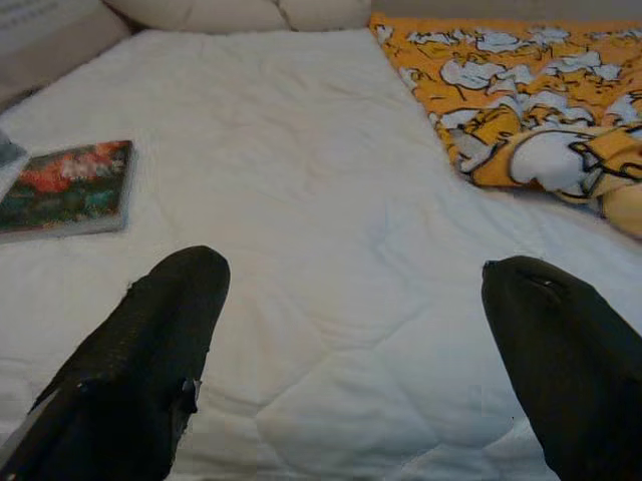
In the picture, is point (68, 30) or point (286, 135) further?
point (68, 30)

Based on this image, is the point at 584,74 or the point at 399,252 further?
the point at 584,74

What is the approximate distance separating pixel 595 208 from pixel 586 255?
76 millimetres

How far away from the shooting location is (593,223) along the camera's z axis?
452mm

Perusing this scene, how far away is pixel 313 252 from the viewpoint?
0.43 meters

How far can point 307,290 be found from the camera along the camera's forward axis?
391 millimetres

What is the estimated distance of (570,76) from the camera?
80.7 centimetres

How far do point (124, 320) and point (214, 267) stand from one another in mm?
29

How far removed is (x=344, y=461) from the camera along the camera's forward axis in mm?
328

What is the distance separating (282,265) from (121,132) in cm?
41.1

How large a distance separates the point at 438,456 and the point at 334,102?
1.961 ft

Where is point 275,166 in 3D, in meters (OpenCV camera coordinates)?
(-0.067, -0.108, 0.564)

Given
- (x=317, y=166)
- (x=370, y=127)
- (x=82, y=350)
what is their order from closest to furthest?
(x=82, y=350) < (x=317, y=166) < (x=370, y=127)

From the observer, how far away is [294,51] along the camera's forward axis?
99.0 cm

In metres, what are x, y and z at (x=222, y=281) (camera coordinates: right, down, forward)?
(-0.024, 0.009, 0.099)

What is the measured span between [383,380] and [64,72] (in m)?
0.92

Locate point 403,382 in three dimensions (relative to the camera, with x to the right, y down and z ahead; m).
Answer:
(0.065, 0.113, 0.339)

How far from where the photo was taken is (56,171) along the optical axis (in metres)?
0.53

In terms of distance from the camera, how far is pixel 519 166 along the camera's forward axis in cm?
48.4

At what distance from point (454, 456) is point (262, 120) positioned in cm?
55.7

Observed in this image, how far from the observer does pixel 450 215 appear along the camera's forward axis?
1.553ft

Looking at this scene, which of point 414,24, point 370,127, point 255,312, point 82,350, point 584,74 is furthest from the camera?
point 414,24

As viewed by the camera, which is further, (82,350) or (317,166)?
(317,166)
